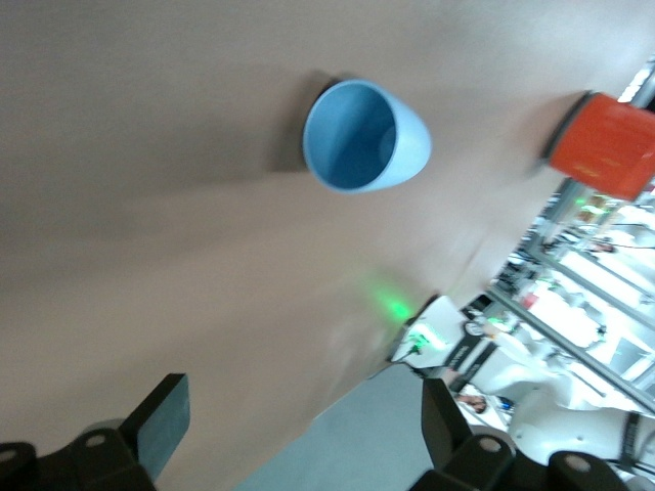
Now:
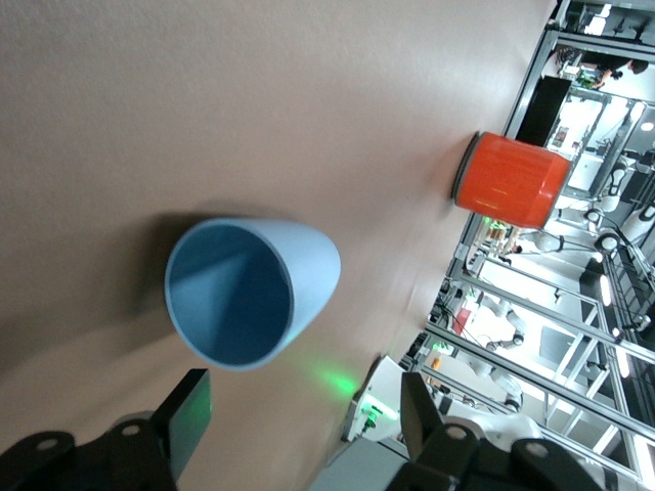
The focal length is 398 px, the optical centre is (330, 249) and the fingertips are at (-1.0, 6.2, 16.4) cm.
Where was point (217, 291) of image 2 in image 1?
[339, 135]
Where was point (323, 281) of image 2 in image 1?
[415, 157]
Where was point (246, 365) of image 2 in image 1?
[346, 190]
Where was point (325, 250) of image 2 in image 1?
[421, 132]
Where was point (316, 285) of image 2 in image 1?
[410, 154]
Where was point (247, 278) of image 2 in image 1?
[359, 137]
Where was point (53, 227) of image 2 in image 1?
[253, 56]
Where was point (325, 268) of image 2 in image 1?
[419, 148]
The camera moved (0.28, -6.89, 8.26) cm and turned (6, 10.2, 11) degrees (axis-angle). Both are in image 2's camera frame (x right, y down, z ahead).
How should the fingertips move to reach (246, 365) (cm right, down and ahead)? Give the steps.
Same point in image 1: (346, 190)
Lens distortion: small
With the camera's turn undone = (346, 190) rotated by (-6, -10.2, -11) degrees = (268, 236)
Parallax in y = 236 - 365 = -129 px
Pixels from centre = 236 - 249 = -13 px
Depth = (focal length × move down - pixels from centre × move ahead) / parallax = (398 × (-6.89) - (-13) × 8.26) / (-129) = (-2742.22 - (-107.38)) / (-129) = -2634.84 / (-129) = 20.4 cm
Right of the camera = (x - centre x) × depth / focal length = (246 - 330) × 20.4 / 398 = -4.3 cm
Down from the camera = (y - centre y) × depth / focal length = (365 - 249) × 20.4 / 398 = 5.9 cm
Offset = (right, down, depth) - fingertips = (-4.3, 5.9, 20.4) - (-1.0, 6.2, 16.4) = (-3.3, -0.3, 4.0) cm
Between the fingers? no
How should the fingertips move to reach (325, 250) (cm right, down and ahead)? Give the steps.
Same point in image 1: (421, 132)
Lens distortion: small
With the camera's turn undone = (421, 132) rotated by (-6, -10.2, -11) degrees = (329, 170)
Parallax in y = 170 - 250 = -80 px
Pixels from centre = 170 - 249 = -79 px
Depth = (focal length × move down - pixels from centre × move ahead) / parallax = (398 × (-6.89) - (-79) × 8.26) / (-80) = (-2742.22 - (-652.54)) / (-80) = -2089.68 / (-80) = 26.1 cm
Right of the camera = (x - centre x) × depth / focal length = (325 - 330) × 26.1 / 398 = -0.3 cm
Down from the camera = (y - centre y) × depth / focal length = (250 - 249) × 26.1 / 398 = 0.1 cm
Offset = (right, down, depth) - fingertips = (-0.3, 0.1, 26.1) - (-1.0, 6.2, 16.4) = (0.7, -6.1, 9.7) cm
Between the fingers? no
